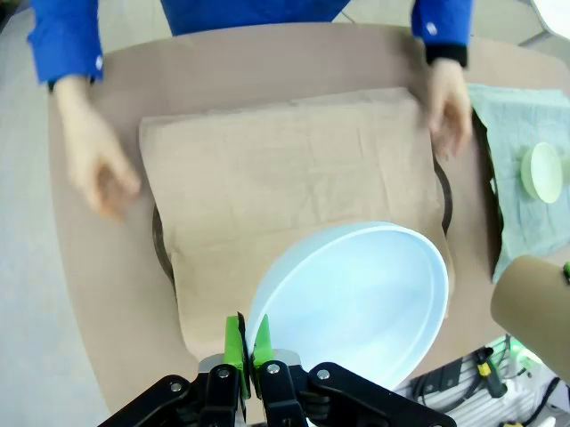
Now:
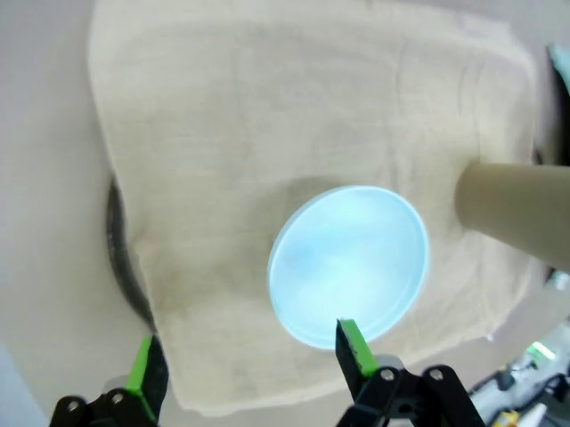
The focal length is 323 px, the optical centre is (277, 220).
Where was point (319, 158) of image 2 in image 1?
[265, 198]
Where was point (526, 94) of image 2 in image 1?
[421, 133]
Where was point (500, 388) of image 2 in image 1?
[491, 394]
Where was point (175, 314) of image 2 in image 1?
[188, 288]
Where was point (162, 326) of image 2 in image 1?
[180, 296]
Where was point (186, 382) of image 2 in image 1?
[193, 334]
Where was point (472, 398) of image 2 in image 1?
[468, 406]
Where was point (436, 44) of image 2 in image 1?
[337, 118]
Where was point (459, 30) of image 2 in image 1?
[359, 103]
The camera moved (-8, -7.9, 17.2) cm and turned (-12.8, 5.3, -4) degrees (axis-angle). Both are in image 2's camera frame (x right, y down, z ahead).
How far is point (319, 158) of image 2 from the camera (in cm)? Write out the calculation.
In image 1: (265, 198)
Lens distortion: small
Without the rotation = (265, 198) rotated by (12.8, -5.3, 4) degrees = (238, 121)
Disparity in x = 238 − 319 = -81 px
Pixels from centre = 238 − 277 = -39 px
Depth = (focal length × move right − pixels from centre × move ahead) / disparity = (323 × (-8) − (-39) × 17.2) / (-81) = (-2584 − (-670.8)) / (-81) = -1913.2 / (-81) = 23.6 cm
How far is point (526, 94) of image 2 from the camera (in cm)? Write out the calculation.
In image 1: (421, 133)
Lens distortion: too large to triangulate
Estimated depth ≈ 25.6 cm
